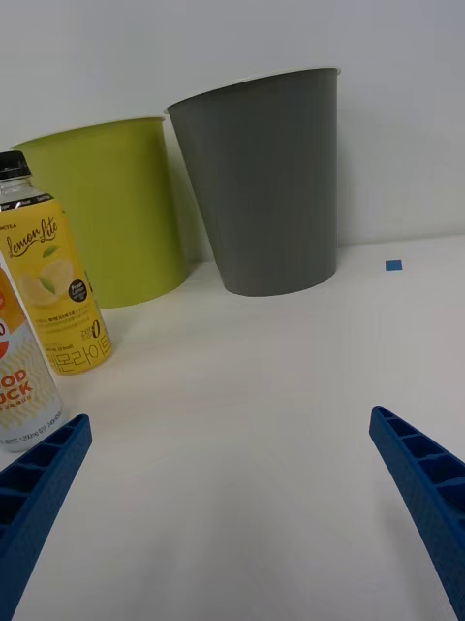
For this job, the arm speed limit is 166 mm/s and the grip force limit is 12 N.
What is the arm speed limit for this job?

The arm speed limit is 166 mm/s.

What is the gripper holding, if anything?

The gripper is not holding anything.

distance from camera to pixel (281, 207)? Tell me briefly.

Pixel (281, 207) sits about 16 inches away.

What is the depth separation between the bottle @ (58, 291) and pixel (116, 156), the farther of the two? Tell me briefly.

My estimate is 4 inches.

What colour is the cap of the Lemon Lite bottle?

The cap is black.

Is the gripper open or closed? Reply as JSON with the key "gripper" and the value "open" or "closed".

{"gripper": "open"}

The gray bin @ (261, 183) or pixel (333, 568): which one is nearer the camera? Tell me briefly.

Pixel (333, 568) is the nearer one.

